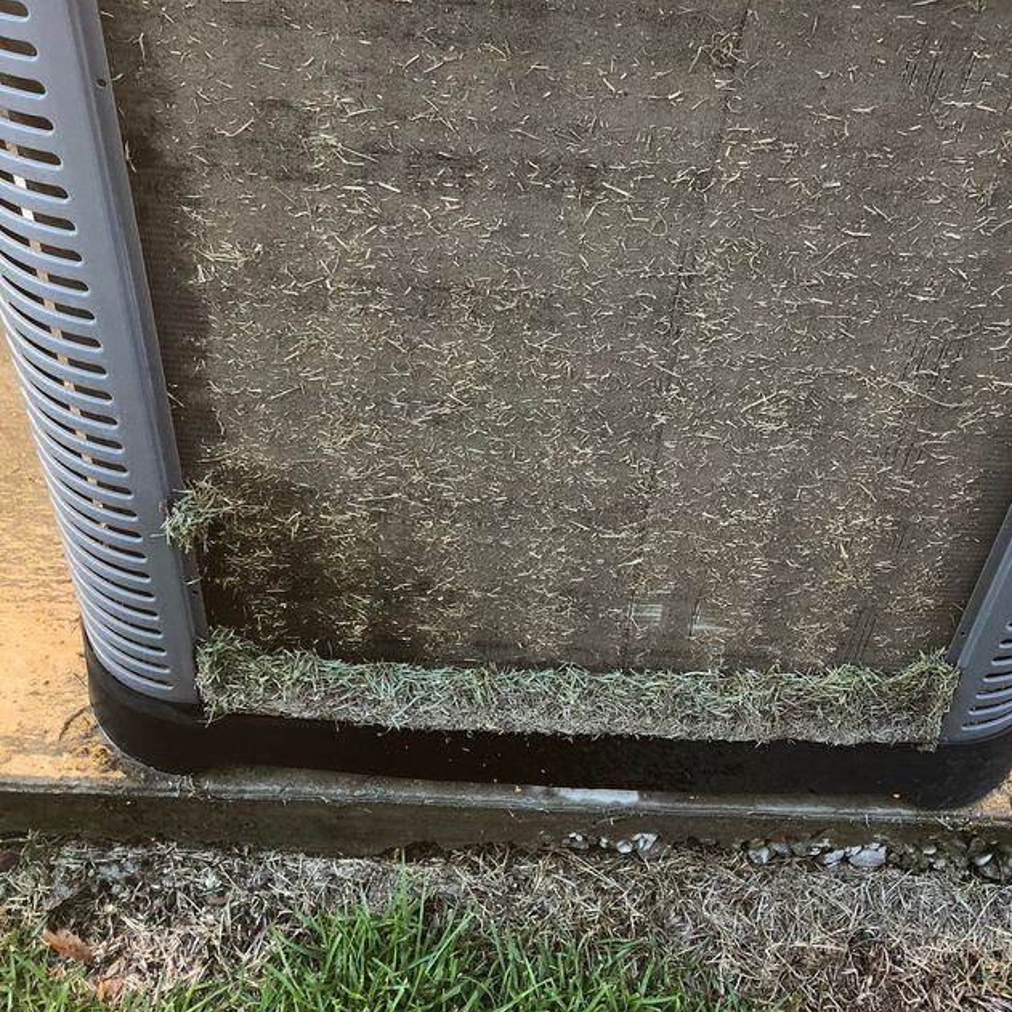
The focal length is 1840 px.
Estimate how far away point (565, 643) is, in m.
1.437
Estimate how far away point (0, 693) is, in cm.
153.0
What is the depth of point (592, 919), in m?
1.515
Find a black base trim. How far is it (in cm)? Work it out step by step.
Position in the image: (554, 754)
Endpoints: (100, 722), (1001, 775)
Size in the image = √((1001 − 100)² + (775 − 722)²) = 903 px
Actual size ≈ 74.0 cm
Depth = focal length × actual size ÷ size in the image = 1840 × 74.0 ÷ 903 = 150.8 cm
